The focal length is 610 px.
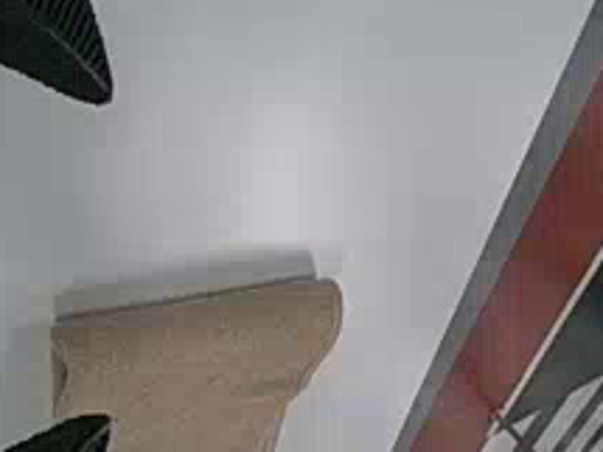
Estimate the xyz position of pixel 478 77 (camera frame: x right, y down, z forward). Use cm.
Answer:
(11.4, -9.6, 38.8)

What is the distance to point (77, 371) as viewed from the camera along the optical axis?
1.021 feet

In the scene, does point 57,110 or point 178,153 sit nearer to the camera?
point 57,110

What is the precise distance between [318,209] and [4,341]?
18.4 cm

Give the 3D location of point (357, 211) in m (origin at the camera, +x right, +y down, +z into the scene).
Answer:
(0.038, -0.009, 0.400)

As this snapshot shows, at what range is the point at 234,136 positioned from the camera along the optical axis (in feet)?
1.027

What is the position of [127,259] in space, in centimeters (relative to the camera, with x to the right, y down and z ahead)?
(-8.9, 1.8, 32.2)

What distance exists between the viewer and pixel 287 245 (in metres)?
0.382

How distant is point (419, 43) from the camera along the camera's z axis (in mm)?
343

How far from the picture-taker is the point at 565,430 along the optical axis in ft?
15.507

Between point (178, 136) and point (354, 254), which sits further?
point (354, 254)

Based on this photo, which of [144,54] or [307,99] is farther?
[307,99]

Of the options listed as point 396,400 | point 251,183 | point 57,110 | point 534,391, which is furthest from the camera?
point 534,391

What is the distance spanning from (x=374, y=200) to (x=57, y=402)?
0.222 metres

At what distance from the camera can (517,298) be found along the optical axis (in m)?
2.679

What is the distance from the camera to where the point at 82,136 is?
27.1 centimetres

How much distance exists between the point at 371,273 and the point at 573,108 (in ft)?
6.062

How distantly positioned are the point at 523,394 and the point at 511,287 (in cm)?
132.7

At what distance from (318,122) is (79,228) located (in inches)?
5.28

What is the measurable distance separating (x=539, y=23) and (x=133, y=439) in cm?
37.1

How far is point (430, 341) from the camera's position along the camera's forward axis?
1.875ft

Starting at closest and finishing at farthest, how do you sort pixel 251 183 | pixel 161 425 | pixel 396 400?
1. pixel 251 183
2. pixel 161 425
3. pixel 396 400

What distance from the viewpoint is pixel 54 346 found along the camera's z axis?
1.012ft
